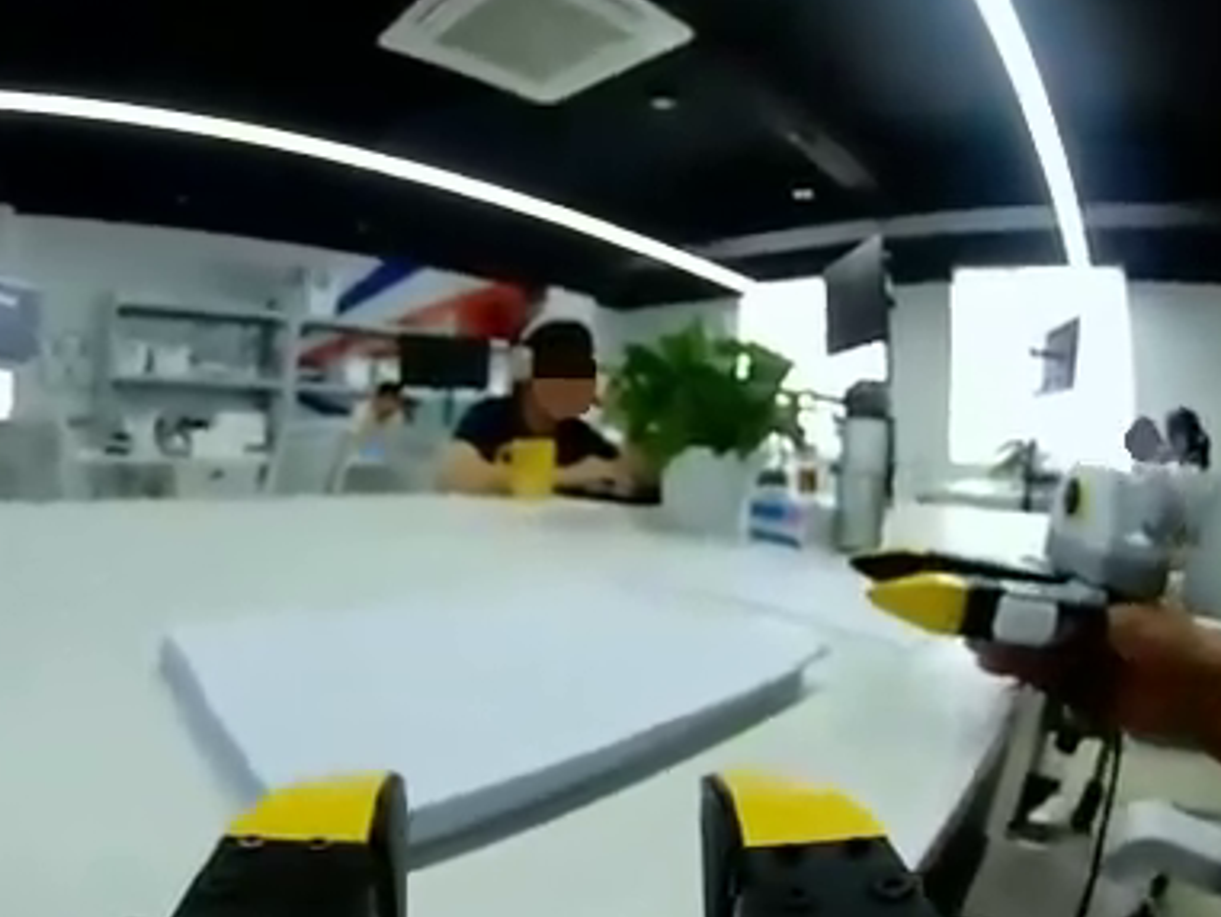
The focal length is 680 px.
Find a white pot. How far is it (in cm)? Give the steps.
Position in the image: (709, 488)
Edges: (660, 486), (749, 500)
Size in the image = √((749 − 660)² + (500 − 486)²) = 90 px
Actual size ≈ 13.7 cm
Depth = focal length × actual size ÷ size in the image = 680 × 13.7 ÷ 90 = 103.5 cm
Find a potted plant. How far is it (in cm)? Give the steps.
Position in the image: (700, 399)
Edges: (613, 375), (758, 458)
Size in the image = √((758 − 613)² + (458 − 375)²) = 167 px
Actual size ≈ 24.9 cm
Depth = focal length × actual size ÷ size in the image = 680 × 24.9 ÷ 167 = 101.4 cm
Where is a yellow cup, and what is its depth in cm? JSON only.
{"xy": [530, 456], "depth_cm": 139.1}
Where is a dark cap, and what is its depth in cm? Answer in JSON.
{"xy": [559, 344], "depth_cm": 152.6}
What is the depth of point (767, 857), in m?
0.078
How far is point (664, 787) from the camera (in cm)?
24.2
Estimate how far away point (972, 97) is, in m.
2.710
